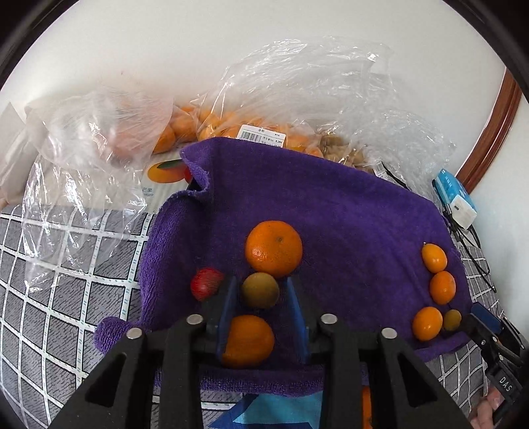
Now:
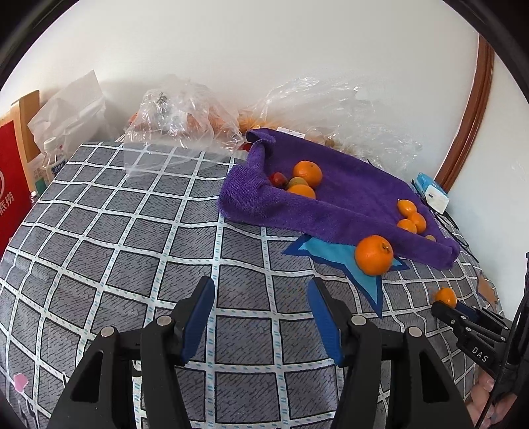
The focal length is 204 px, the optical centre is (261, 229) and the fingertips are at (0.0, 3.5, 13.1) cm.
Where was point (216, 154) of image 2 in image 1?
[124, 216]
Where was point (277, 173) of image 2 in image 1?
[206, 271]
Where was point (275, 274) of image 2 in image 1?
out of view
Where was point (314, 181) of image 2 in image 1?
[282, 270]
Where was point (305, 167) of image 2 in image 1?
[265, 243]
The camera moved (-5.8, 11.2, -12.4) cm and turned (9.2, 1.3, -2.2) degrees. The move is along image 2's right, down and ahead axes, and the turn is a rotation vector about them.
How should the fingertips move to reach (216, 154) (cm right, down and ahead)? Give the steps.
In image 1: (124, 216)
Lens distortion: too large to triangulate
Depth ~ 26.7 cm
Right of the camera ~ -6.3 cm
Down from the camera ~ -10.4 cm
Offset = (right, down, depth) - fingertips = (-6.3, -10.4, 26.7) - (0.0, 3.5, 13.1) = (-6.3, -13.9, 13.6) cm
Would the fingertips close on that exact spot? no
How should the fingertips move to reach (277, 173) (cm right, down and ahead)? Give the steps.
In image 1: (206, 271)
Lens distortion: small
Corrected for the turn = (206, 271) rotated by (-9.2, -1.3, 2.2) degrees = (196, 305)
Parallax in y = 305 - 173 = 132 px
Pixels from centre = 305 - 229 = 76 px
Depth = (focal length * move down - pixels from centre * move ahead) / parallax = (204 * 11.2 - 76 * (-12.4)) / 132 = (2284.8 - (-942.4)) / 132 = 3227.2 / 132 = 24.4 cm
Right of the camera ~ 2.0 cm
Down from the camera ~ -7.0 cm
Offset = (right, down, depth) - fingertips = (2.0, -7.0, 24.4) - (0.0, 3.5, 13.1) = (2.0, -10.5, 11.3) cm
Would the fingertips close on that exact spot? no
